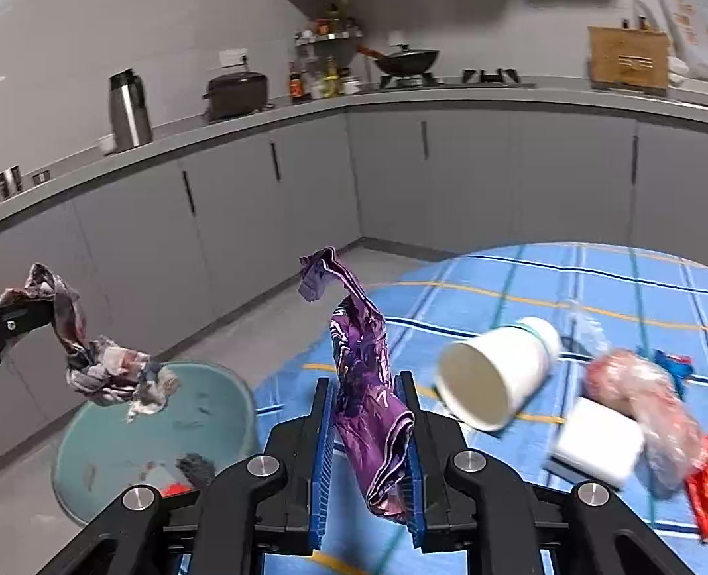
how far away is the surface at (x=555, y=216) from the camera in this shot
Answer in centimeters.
About 136.5 cm from the camera.

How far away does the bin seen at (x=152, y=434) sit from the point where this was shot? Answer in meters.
0.426 m from the camera.

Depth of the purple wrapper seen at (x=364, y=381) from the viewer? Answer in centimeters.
Close to 11.6 cm.

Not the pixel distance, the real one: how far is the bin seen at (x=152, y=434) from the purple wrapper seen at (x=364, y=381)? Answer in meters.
Around 0.422 m.

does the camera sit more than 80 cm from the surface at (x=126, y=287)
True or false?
true

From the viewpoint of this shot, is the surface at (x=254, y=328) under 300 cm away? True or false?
true

